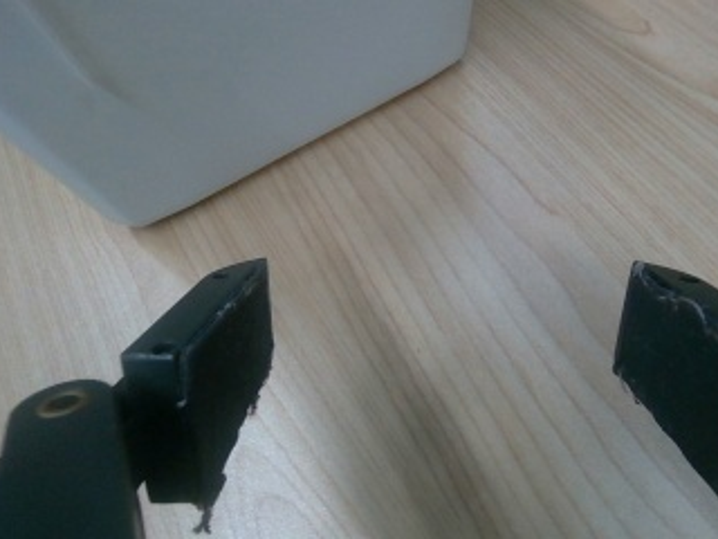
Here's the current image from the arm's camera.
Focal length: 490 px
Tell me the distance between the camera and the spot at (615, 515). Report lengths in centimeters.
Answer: 12.9 cm
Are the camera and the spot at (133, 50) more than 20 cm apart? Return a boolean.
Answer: false
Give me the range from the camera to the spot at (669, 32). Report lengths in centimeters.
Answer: 20.0 cm
